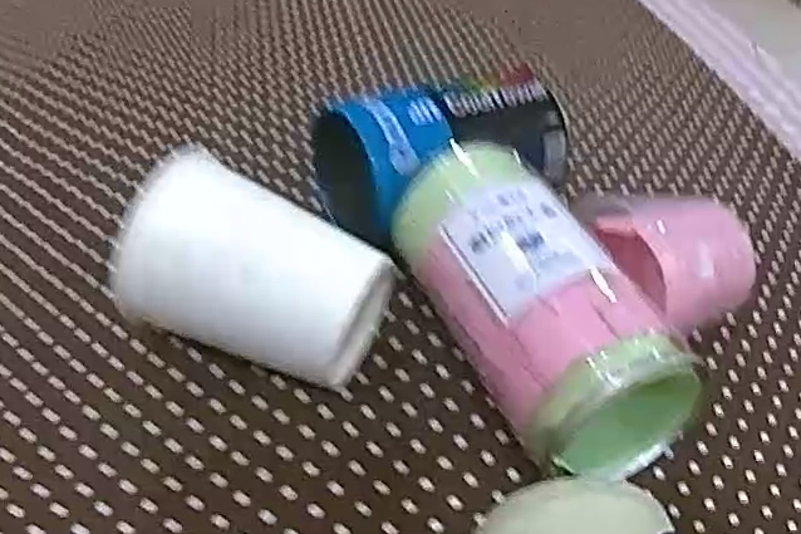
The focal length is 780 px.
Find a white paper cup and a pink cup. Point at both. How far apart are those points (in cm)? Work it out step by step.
White paper cup: pixel (221, 261), depth ~ 26.3 cm
Pink cup: pixel (682, 250), depth ~ 28.3 cm
Difference in the image plane ~ 17.3 cm
Depth difference = 28.3 - 26.3 = 2.0 cm
Distance = sqrt(difference in the image plane**2 + depth difference**2) = sqrt(17.3**2 + 2.0**2) = 17.4 cm
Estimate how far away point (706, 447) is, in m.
0.288
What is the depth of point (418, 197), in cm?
30.3
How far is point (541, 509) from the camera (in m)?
0.195
